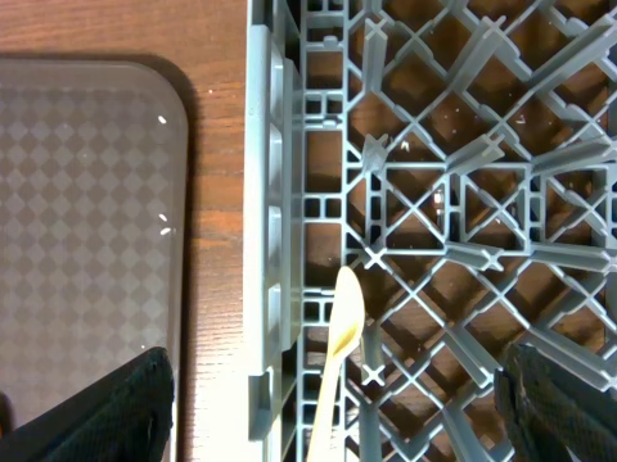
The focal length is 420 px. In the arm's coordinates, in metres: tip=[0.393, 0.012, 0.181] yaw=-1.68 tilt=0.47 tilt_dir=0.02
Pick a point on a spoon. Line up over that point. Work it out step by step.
Spoon: pixel (348, 300)
Where the gripper would land: (347, 295)
Error right in the image: about 0.001 m
Error up in the image: about -0.003 m
Image right, in the arm's axes = (cos(yaw), sin(yaw)) = (cos(-1.68), sin(-1.68)) = (-0.109, -0.994)
Image up, in the arm's axes = (-sin(yaw), cos(yaw)) = (0.994, -0.109)
Move = error right * image right + error up * image up = 0.001 * (-0.109, -0.994) + (-0.003) * (0.994, -0.109) = (-0.003, -0.001) m
Target = tip + move = (0.393, 0.012) + (-0.003, -0.001) = (0.390, 0.011) m
Length of the move = sqrt((-0.003)^2 + (-0.001)^2) = 0.003 m
Lined up to begin with (within 0.02 m)? 0.003 < 0.02, so yes
